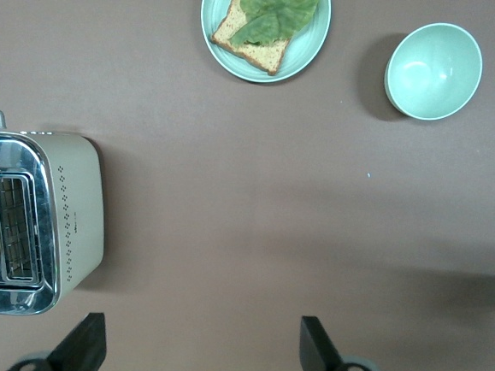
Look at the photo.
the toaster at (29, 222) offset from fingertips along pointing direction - 277 mm
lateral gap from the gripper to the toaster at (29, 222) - Left: 250 mm
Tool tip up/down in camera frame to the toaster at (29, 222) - Up
